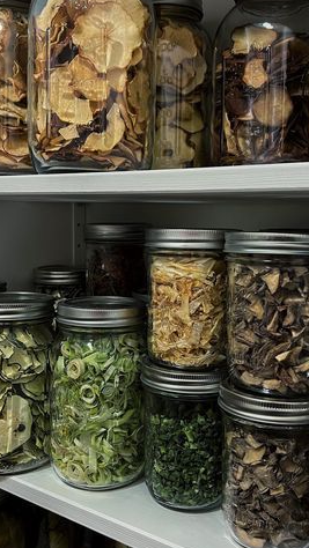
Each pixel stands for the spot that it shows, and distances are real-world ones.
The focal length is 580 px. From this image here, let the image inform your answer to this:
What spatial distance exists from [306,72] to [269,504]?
0.47m

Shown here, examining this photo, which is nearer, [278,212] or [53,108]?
[53,108]

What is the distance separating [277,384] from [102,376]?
0.23 metres

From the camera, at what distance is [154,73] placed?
0.72 meters

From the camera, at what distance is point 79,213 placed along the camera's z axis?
3.86 ft

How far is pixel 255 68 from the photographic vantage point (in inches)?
25.3

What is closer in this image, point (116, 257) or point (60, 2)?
point (60, 2)

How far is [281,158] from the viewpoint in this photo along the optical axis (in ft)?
2.09

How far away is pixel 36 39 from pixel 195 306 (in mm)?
376

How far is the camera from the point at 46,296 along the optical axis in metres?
0.84

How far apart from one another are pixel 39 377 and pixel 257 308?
1.12 ft

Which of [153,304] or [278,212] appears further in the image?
[278,212]

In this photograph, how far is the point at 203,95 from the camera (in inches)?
31.1

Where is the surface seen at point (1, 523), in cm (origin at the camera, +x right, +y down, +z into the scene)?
(-24, 39, 92)

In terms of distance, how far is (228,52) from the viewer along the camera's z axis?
27.0 inches

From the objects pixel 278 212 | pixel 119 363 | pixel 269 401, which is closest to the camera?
pixel 269 401

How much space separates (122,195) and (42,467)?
388mm

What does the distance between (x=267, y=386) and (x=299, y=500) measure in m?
0.12

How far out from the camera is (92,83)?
658mm

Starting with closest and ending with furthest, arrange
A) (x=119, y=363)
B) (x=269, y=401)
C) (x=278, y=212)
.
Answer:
(x=269, y=401)
(x=119, y=363)
(x=278, y=212)

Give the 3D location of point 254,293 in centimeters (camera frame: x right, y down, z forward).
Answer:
(10, 2, 61)

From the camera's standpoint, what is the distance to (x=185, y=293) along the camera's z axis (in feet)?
2.22

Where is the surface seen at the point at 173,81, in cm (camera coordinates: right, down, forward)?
(2, -26, 77)
